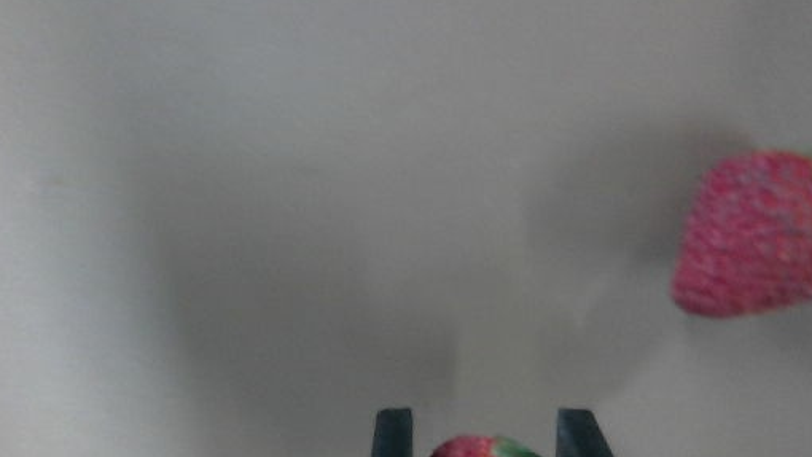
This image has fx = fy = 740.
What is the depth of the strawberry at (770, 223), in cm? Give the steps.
Actual span ≈ 2.9 cm
Opposite edges: (770, 152), (770, 308)
Apparent span = 308 - 152 = 156 px
Depth = focal length · actual span / apparent span = 740 · 2.9 / 156 = 13.8 cm
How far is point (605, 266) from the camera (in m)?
0.16
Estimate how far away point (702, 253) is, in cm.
13.7
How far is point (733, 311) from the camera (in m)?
0.14
